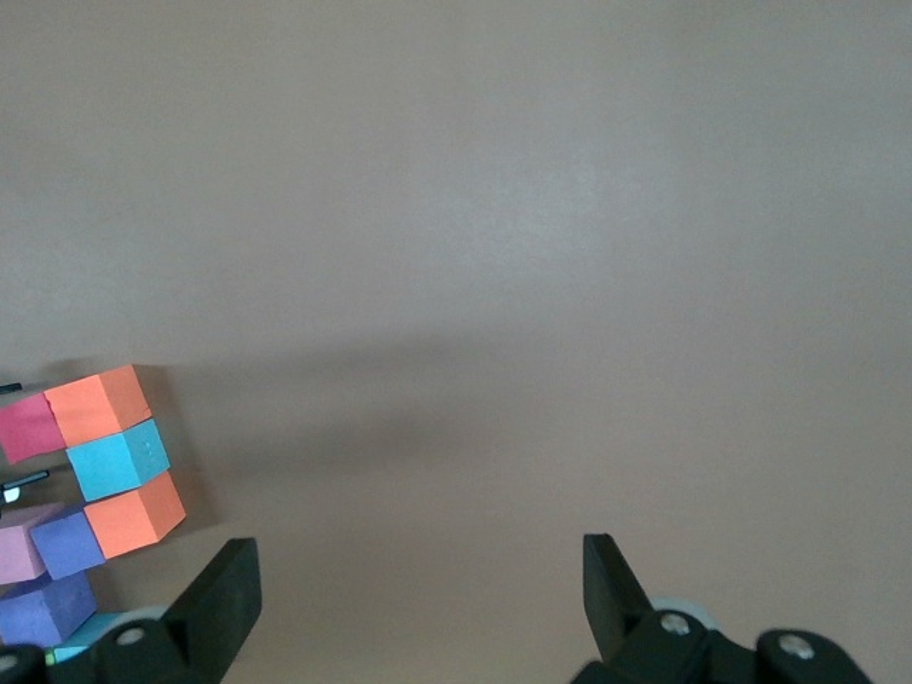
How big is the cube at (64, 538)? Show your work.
True size ≈ 6.4 cm
Edges: (55, 515), (78, 572)
Size in pixels = √((78 - 55)² + (572 - 515)²) = 61 px
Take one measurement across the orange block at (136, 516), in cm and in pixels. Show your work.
True size ≈ 5.7 cm
Edges: (127, 493), (149, 544)
Size in pixels = √((149 - 127)² + (544 - 493)²) = 56 px
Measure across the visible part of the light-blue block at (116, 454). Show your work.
True size ≈ 5.6 cm
Edges: (110, 436), (129, 489)
Size in pixels = √((129 - 110)² + (489 - 436)²) = 56 px
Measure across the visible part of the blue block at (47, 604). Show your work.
True size ≈ 7.3 cm
Edges: (46, 574), (49, 646)
Size in pixels = √((49 - 46)² + (646 - 574)²) = 72 px
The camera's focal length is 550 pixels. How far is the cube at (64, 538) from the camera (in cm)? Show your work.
Depth = focal length × true size / size in pixels = 550 × 6.4 / 61 = 57.7 cm
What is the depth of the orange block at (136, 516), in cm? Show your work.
Depth = focal length × true size / size in pixels = 550 × 5.7 / 56 = 56.0 cm
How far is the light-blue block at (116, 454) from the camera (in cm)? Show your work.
Depth = focal length × true size / size in pixels = 550 × 5.6 / 56 = 55.0 cm
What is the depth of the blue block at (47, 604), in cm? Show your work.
Depth = focal length × true size / size in pixels = 550 × 7.3 / 72 = 55.8 cm
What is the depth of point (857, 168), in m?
0.576
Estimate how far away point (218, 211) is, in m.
0.579
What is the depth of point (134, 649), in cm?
9.9
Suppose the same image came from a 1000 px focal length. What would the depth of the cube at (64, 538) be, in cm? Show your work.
Depth = focal length × true size / size in pixels = 1000 × 6.4 / 61 = 104.9 cm
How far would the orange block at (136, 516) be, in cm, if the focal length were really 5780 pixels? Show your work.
Depth = focal length × true size / size in pixels = 5780 × 5.7 / 56 = 588.3 cm
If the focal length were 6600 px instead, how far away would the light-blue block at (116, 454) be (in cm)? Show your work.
Depth = focal length × true size / size in pixels = 6600 × 5.6 / 56 = 660.0 cm
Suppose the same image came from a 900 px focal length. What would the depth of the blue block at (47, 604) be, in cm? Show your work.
Depth = focal length × true size / size in pixels = 900 × 7.3 / 72 = 91.2 cm
